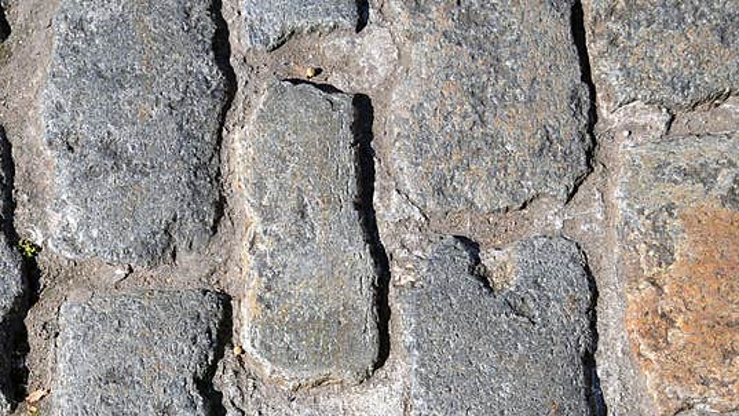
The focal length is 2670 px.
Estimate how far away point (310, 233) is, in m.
1.676
